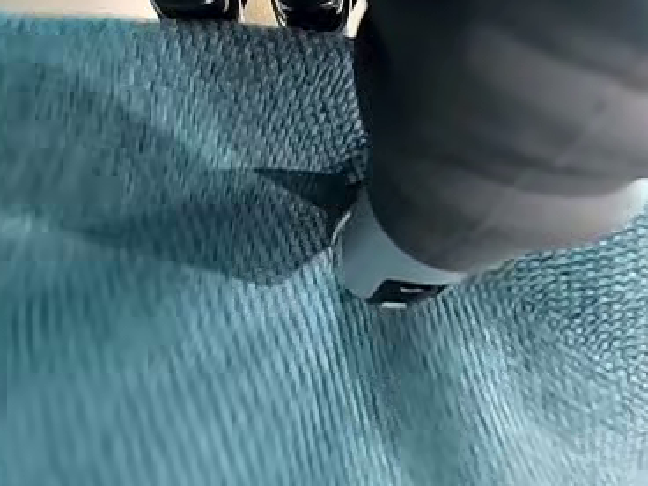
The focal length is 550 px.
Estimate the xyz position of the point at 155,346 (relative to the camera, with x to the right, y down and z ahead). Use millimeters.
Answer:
(-35, 22, 118)

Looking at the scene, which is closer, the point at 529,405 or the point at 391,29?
the point at 391,29

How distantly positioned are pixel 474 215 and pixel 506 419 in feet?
0.203

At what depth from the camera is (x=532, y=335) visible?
0.401 ft

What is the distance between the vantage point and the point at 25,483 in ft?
0.359

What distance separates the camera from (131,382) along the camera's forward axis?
0.381 ft

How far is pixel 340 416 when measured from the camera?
11.8cm

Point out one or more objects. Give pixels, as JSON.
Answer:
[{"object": "teal cloth", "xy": [136, 427]}]

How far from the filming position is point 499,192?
0.072 meters

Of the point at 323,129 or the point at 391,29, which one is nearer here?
the point at 391,29

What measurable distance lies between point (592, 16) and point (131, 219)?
0.103 metres

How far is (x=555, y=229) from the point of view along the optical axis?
0.248 feet

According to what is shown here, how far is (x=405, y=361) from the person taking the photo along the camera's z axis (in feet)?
0.393

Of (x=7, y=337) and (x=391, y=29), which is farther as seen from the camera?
(x=7, y=337)

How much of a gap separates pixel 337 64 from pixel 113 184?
0.187 feet

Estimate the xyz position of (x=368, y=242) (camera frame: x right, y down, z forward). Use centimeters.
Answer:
(0.8, 0.0, 9.8)

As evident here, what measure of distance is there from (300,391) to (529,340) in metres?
0.053

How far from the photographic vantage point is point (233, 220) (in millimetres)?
125
